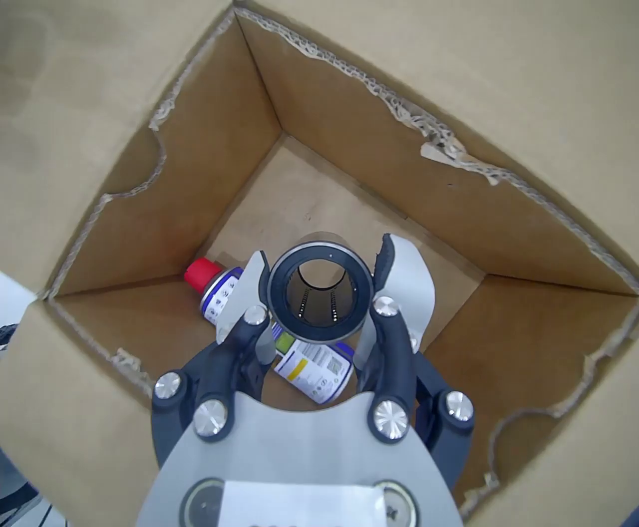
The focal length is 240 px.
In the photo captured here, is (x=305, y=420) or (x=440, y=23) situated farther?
(x=440, y=23)

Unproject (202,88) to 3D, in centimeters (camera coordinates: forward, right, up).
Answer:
(15.1, -7.2, 11.0)

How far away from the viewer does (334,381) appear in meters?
0.215

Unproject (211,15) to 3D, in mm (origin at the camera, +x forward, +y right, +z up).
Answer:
(129, -59, 143)

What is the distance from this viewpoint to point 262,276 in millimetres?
104

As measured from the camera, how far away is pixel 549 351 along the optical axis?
0.145 m

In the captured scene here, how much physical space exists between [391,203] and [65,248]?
11.13 inches

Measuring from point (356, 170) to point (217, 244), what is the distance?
0.602 feet

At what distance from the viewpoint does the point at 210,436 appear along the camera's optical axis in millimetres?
52

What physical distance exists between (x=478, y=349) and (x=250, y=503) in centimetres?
22.6

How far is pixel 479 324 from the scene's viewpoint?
220mm

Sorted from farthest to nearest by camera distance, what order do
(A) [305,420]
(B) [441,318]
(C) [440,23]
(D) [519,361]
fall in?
1. (B) [441,318]
2. (D) [519,361]
3. (C) [440,23]
4. (A) [305,420]

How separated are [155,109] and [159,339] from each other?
162 mm

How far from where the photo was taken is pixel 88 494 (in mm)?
133

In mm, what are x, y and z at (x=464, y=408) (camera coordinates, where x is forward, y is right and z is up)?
(65, 44, -44)

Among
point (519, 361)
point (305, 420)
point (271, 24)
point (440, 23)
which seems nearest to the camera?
point (305, 420)

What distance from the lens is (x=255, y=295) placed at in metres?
0.095

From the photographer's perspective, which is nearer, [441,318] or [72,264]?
[72,264]

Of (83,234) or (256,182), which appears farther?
(256,182)

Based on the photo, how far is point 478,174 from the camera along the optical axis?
12.8cm

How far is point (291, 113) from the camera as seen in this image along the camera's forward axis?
0.221m

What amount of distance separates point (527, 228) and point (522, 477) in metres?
0.146

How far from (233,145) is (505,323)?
289 millimetres
